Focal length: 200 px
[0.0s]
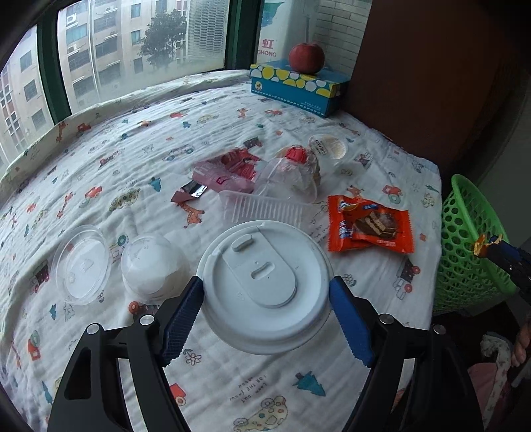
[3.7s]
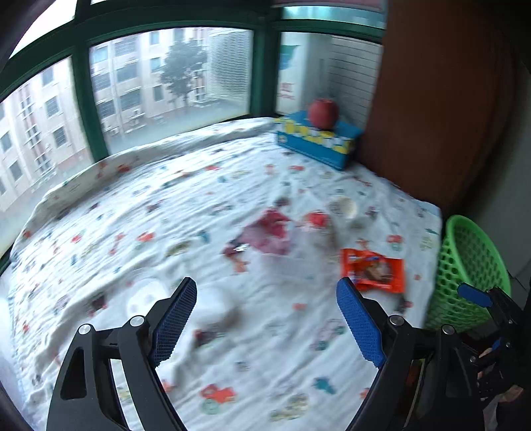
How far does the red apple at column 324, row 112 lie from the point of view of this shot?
43.9 centimeters.
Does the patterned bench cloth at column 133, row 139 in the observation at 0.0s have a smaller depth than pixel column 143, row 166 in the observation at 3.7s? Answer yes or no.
Yes.
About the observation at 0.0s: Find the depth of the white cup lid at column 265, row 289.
11.2 centimeters.
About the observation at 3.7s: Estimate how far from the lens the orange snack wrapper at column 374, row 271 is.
26.4 centimeters.
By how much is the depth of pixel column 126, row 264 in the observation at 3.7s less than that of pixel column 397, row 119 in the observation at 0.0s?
6.5 centimeters.
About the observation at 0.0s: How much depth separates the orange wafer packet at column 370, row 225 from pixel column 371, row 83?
12.2 centimeters.
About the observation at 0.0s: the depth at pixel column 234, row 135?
31.9 centimeters.
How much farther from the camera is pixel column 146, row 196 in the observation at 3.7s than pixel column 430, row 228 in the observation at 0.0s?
15.8 centimeters.
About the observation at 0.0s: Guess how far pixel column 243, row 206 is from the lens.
17.2 centimeters.
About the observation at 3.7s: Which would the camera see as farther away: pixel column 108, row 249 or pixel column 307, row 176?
Pixel column 307, row 176.
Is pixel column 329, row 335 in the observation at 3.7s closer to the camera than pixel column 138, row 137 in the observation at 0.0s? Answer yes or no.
Yes.
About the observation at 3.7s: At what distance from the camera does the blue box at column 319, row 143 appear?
47.7 centimeters.
